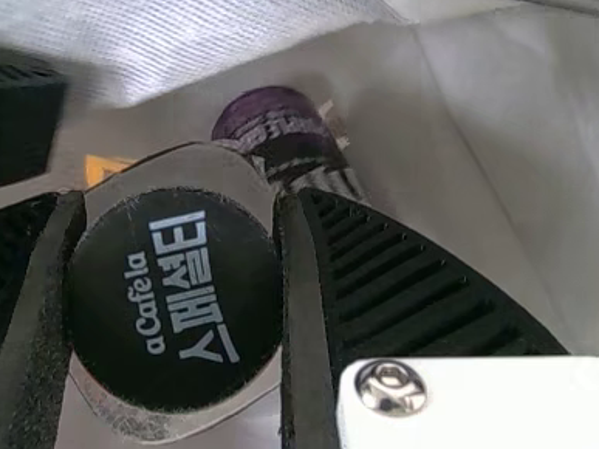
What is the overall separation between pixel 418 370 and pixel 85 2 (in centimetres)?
9.8

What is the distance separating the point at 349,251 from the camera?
0.328 ft

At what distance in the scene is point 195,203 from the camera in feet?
0.327

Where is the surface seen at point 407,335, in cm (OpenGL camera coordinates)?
(1.4, -1.4, -8.2)

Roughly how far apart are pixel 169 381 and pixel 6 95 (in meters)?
0.062

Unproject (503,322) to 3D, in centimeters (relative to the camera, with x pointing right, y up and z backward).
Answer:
(2.7, -1.3, -8.5)

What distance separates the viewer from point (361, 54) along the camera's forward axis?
0.352 meters

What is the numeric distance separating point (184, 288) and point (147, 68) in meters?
0.054

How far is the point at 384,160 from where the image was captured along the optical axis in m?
0.333

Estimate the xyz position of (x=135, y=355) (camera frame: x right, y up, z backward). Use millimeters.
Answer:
(-28, -23, -105)

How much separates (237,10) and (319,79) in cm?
23.3

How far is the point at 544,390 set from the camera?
0.230ft

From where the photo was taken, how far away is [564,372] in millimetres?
72

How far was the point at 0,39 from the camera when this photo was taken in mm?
120

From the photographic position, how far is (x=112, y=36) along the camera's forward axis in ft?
0.407

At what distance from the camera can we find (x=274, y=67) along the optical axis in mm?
354

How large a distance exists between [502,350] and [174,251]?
51 millimetres

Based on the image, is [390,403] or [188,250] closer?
[390,403]

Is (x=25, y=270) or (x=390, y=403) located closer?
(x=390, y=403)
